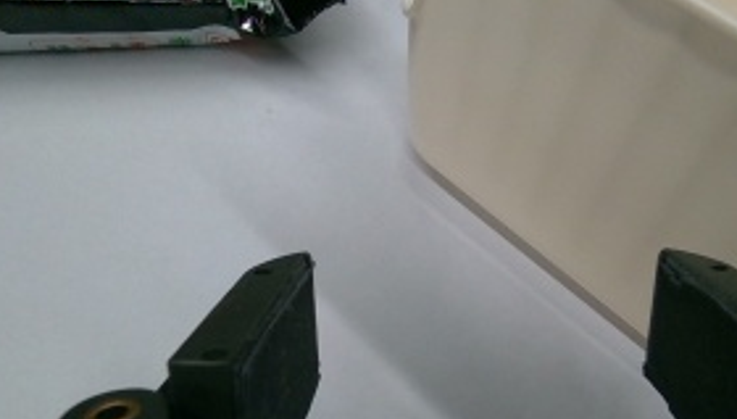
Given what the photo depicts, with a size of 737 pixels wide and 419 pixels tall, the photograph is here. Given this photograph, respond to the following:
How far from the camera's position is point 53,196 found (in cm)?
17.6

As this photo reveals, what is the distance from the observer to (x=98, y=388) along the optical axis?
14.0 centimetres

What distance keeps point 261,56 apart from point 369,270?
4.03 inches

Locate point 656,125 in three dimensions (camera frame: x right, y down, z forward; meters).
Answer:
(0.056, -0.017, 0.107)

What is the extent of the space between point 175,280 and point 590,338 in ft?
0.380

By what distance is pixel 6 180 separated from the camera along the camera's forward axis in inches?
7.02

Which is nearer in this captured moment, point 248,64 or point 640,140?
point 640,140

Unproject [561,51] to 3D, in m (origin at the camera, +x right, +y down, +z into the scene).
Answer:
(0.040, -0.032, 0.116)

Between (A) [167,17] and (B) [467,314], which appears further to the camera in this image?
(A) [167,17]

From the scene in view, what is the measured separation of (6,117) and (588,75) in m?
0.176

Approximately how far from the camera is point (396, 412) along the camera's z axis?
0.455 ft

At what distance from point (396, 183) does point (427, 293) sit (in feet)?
0.140

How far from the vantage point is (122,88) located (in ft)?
0.681

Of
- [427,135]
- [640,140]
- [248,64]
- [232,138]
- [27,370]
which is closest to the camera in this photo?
[640,140]

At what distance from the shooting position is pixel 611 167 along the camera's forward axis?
12.2 centimetres

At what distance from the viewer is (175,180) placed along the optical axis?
182 millimetres

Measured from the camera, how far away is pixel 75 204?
0.174 meters
